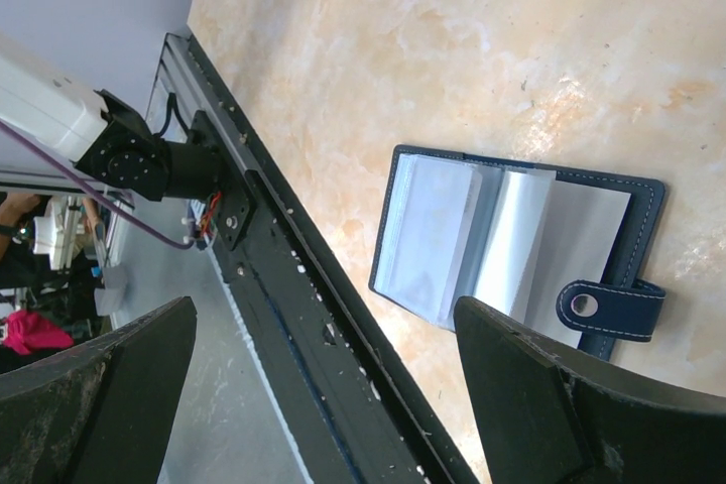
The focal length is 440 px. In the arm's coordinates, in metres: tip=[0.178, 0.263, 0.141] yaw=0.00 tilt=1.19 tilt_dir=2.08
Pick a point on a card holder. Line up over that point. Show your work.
Card holder: pixel (607, 308)
Going straight down, the gripper lands at: (514, 296)
Error right in the image ~ 0.053 m
Error up in the image ~ -0.002 m
Image right, in the arm's axes = (cos(yaw), sin(yaw)) = (cos(0.00), sin(0.00)) = (1.000, 0.000)
Image up, in the arm's axes = (-sin(yaw), cos(yaw)) = (0.000, 1.000)
Move = error right * image right + error up * image up = 0.053 * (1.000, 0.000) + (-0.002) * (0.000, 1.000) = (0.053, -0.002) m
Goal = tip + move = (0.178, 0.263) + (0.053, -0.002) = (0.231, 0.261) m
Length of the move = sqrt(0.053**2 + (-0.002)**2) = 0.053 m
Lined up to begin with (within 0.02 m)? 0.053 >= 0.02, so no
